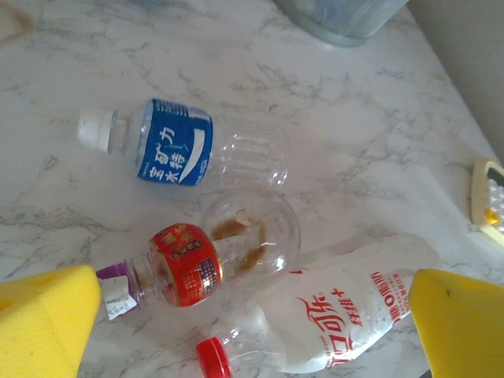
Q1. Horizontally in the camera view, the space between the blue-labelled bottle located at (x=172, y=142) and the white-labelled bottle located at (x=312, y=322) lies on which side of the blue-labelled bottle located at (x=172, y=142), left or right?
A1. Right

Q2. If the robot collected items in top-down order as shown in the photo, which of the blue-labelled bottle located at (x=172, y=142) or the white-labelled bottle located at (x=312, y=322) would be collected later?
A2. The white-labelled bottle

Q3. When passing the blue-labelled bottle located at (x=172, y=142) over to the white-labelled bottle located at (x=312, y=322), does the object travel leftward in the photo?
A3. No

Q4. Reading the photo row by row from the top, which of the blue-labelled bottle located at (x=172, y=142) or the white-labelled bottle located at (x=312, y=322) would you reach first?
A4. The blue-labelled bottle

